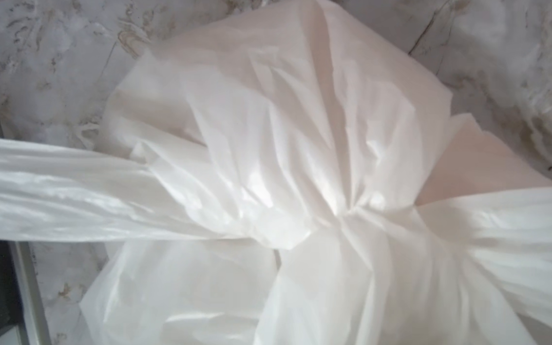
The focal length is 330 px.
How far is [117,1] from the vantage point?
379 millimetres

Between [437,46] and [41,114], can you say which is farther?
[41,114]

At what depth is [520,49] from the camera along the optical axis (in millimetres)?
215

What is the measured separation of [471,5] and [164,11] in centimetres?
27.5

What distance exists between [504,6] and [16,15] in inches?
19.48

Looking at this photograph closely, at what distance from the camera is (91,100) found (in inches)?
13.97

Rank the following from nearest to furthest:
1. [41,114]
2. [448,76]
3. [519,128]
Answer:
[519,128], [448,76], [41,114]

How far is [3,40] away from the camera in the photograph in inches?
16.89

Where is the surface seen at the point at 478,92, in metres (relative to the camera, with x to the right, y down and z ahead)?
(0.144, -0.053, 0.218)

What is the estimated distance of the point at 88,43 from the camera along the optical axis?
378mm

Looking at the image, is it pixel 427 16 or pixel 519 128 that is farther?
pixel 427 16

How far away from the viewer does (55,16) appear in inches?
16.05

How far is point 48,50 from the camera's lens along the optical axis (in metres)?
0.397

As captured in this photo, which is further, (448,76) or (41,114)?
(41,114)

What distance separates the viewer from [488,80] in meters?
0.218

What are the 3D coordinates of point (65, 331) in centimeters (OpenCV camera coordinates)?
(-17.2, 12.5, 29.3)

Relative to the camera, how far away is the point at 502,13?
0.745 ft

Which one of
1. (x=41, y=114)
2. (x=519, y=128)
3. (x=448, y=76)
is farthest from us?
(x=41, y=114)

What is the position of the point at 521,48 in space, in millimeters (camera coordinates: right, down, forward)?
(174, -82, 215)

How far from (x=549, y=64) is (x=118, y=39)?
376 millimetres

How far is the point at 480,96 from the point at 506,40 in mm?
44

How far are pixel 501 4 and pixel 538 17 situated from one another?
27mm

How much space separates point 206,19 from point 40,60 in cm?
19.3
